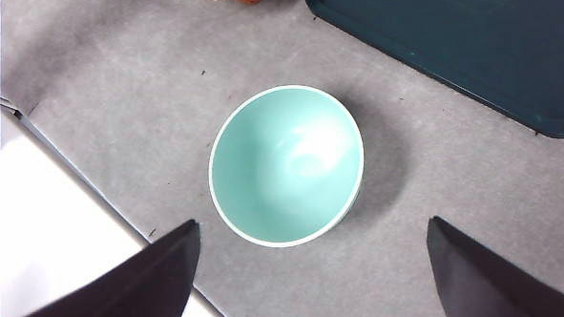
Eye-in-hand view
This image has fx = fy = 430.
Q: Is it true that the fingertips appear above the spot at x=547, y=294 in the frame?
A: yes
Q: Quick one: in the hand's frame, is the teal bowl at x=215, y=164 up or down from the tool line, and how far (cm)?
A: 7.7 cm down
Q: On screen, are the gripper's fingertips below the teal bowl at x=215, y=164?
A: yes
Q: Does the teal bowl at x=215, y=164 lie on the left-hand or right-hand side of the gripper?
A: left
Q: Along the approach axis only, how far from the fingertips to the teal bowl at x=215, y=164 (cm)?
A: 20.4 cm
